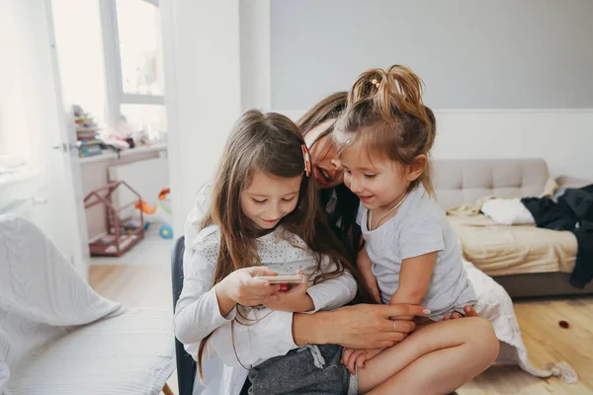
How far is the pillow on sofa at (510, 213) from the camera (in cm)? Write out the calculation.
Endpoints: (481, 211), (530, 211)
Actual span ≈ 32.9 cm
Span in pixels = 530 - 481 = 49 px
Focal length ≈ 400 px
Depth = focal length × actual span / span in pixels = 400 × 32.9 / 49 = 268.6 cm
